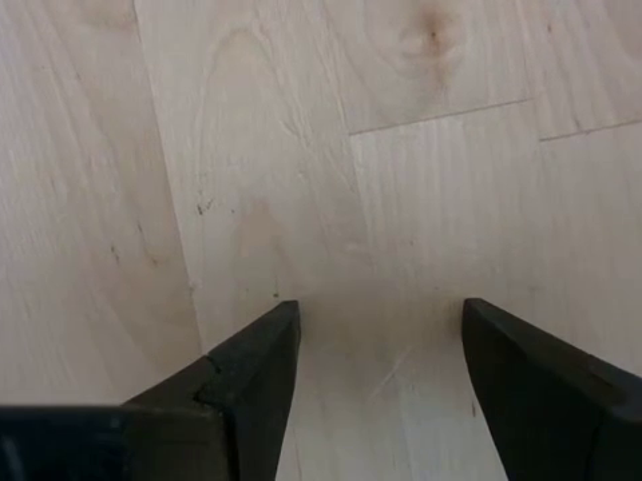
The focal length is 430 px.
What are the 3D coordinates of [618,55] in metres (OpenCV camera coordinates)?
(0.073, -0.046, 0.104)

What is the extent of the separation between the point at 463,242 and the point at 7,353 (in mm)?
127

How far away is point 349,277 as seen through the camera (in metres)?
0.112

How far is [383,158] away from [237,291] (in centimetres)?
5.1

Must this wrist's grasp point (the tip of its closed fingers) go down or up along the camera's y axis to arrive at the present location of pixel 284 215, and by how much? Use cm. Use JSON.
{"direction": "up", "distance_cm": 2.5}

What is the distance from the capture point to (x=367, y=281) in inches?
4.41

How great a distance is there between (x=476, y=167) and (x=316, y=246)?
45 millimetres

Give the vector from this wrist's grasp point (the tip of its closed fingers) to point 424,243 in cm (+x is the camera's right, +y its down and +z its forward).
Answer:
(1.2, -1.8, 0.2)

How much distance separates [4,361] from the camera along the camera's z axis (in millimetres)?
123

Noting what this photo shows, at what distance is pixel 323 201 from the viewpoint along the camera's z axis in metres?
0.112

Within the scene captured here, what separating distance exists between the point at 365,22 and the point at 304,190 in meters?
0.045

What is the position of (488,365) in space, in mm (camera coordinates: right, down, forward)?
(35, 26, 89)

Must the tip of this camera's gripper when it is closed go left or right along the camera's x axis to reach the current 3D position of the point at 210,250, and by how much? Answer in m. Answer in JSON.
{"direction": "left", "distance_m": 0.043}

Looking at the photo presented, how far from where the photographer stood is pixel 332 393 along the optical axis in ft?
0.374

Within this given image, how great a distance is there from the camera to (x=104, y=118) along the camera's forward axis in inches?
4.60

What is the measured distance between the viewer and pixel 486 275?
0.109 m

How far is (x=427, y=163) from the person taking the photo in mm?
109

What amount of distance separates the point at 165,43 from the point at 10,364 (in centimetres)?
9.7

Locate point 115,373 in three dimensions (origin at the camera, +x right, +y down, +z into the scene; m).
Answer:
(-0.055, 0.036, 0.120)

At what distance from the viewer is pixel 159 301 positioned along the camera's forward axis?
0.385ft

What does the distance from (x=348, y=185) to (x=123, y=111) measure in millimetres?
62

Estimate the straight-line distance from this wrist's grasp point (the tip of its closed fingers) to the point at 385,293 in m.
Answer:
0.007
